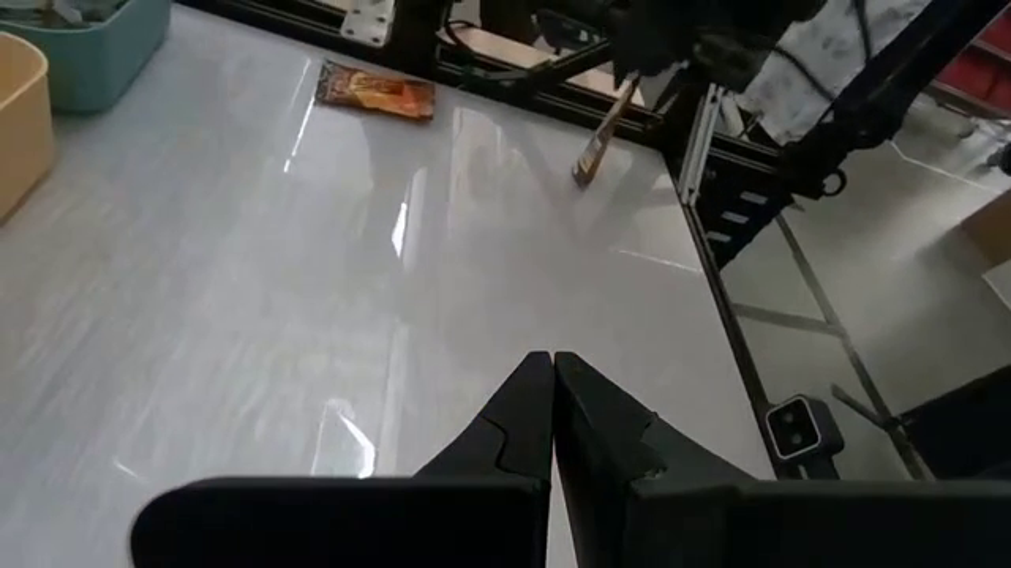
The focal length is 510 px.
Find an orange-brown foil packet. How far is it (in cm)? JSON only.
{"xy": [353, 87], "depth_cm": 54.9}
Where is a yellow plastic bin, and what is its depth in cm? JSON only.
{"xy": [26, 119], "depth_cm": 32.4}
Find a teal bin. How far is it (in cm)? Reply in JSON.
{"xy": [100, 54], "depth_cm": 38.3}
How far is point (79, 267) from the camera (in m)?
0.335
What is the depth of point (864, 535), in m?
0.035
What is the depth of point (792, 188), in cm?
77.6
